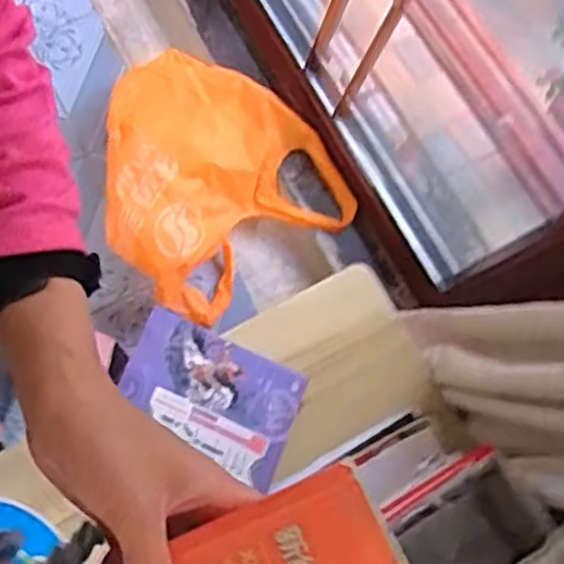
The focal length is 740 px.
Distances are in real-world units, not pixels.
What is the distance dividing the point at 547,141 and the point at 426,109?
618 mm

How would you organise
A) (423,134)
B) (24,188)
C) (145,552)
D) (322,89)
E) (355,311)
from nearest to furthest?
(145,552), (24,188), (355,311), (322,89), (423,134)

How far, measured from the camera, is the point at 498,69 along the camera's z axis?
98.9cm

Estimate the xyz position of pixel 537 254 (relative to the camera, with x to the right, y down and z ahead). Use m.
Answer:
(0.343, -0.043, 1.072)

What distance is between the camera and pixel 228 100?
1441 mm

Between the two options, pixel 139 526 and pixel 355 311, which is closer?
pixel 139 526

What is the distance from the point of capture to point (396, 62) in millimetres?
1547

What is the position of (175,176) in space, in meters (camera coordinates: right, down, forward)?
(-0.197, -0.196, 1.344)

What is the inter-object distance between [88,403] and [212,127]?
115.2cm

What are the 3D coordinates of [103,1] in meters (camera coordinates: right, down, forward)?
(-0.403, -0.639, 1.582)

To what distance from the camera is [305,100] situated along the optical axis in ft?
4.750

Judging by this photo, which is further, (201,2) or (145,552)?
(201,2)

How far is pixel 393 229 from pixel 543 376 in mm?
716

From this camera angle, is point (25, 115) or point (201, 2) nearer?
point (25, 115)

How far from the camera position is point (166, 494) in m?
0.333

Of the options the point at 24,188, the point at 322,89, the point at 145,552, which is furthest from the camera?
the point at 322,89

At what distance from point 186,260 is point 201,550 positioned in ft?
3.306

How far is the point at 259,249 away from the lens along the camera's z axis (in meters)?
1.464

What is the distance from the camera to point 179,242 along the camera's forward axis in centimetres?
133.4

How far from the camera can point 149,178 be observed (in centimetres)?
134.5

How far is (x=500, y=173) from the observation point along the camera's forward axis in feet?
5.057

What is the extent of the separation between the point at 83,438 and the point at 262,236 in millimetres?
1151

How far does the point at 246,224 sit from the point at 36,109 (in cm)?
107.9
